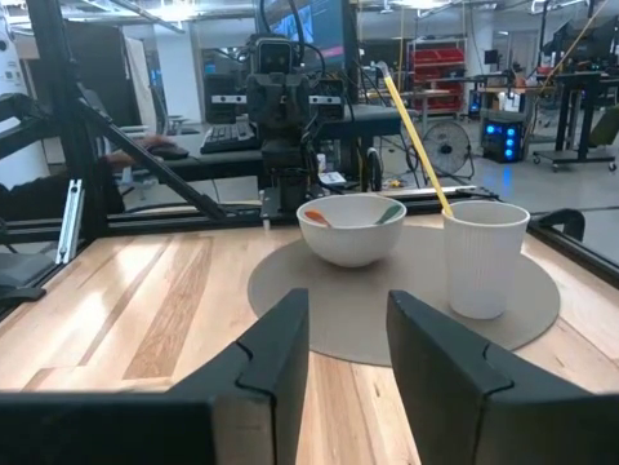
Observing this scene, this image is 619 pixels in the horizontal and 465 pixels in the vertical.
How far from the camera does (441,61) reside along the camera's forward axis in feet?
16.729

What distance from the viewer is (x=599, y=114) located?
499.0 centimetres

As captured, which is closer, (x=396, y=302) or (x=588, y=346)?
(x=396, y=302)

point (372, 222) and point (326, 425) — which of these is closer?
point (326, 425)

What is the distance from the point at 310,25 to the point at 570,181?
14.770 feet

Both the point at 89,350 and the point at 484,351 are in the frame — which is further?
the point at 89,350

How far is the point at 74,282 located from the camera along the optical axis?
583mm

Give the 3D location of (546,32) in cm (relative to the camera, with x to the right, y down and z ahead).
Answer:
(278.5, -234.6, 494.9)

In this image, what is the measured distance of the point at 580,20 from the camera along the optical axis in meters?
4.740

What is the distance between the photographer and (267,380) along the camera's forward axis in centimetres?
6.2

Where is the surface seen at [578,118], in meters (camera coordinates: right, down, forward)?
(3.272, -1.389, 5.112)

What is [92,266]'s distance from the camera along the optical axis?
0.630m

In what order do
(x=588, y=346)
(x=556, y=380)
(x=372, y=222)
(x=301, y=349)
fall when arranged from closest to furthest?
1. (x=556, y=380)
2. (x=301, y=349)
3. (x=588, y=346)
4. (x=372, y=222)

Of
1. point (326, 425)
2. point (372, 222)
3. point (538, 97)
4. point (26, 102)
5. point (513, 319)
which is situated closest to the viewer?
point (326, 425)

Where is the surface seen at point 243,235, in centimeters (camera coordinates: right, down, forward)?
(-11.4, 0.6, 73.0)

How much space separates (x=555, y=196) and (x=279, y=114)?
4.206m

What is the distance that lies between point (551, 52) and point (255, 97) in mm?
5524

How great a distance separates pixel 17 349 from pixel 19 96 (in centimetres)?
67.7

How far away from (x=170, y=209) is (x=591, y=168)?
5.614 metres

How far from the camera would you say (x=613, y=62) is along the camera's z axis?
469.5 cm

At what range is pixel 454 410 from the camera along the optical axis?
2.70 inches

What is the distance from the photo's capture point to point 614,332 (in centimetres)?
40.8

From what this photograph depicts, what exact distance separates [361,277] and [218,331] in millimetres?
199
